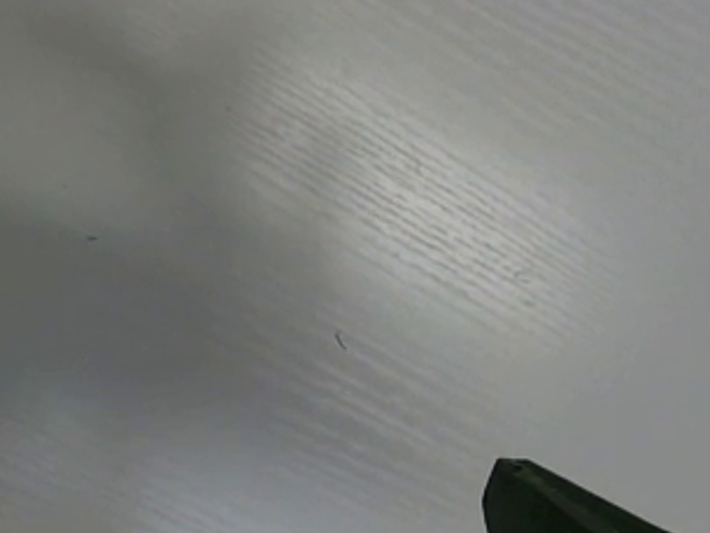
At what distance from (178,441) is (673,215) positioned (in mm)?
152

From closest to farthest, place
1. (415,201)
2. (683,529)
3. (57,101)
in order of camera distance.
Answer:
(57,101), (415,201), (683,529)

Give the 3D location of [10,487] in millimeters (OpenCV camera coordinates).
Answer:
(-100, 64, 251)

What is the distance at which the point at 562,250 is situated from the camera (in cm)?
26.5

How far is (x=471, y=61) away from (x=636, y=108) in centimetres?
4.7

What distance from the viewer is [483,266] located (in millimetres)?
262

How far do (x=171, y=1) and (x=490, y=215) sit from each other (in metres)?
0.102

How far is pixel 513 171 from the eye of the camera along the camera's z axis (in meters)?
0.259

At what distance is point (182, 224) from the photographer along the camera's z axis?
247mm

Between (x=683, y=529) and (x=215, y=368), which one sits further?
(x=683, y=529)

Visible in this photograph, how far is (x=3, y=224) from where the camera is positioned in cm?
23.9

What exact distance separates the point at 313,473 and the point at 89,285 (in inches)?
3.33

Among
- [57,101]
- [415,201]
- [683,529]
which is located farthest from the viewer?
[683,529]

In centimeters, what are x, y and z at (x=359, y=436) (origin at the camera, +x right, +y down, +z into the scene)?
(0.1, 4.9, 26.5)

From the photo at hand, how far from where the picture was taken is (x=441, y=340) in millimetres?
264

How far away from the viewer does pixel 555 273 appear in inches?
10.48

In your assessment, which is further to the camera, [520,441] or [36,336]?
[520,441]

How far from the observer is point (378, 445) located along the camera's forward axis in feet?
0.875

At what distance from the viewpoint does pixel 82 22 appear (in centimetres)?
23.4

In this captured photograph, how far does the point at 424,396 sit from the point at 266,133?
0.285 ft

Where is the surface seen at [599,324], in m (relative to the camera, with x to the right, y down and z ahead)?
(0.068, 0.017, 0.271)

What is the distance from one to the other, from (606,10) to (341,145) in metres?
0.077
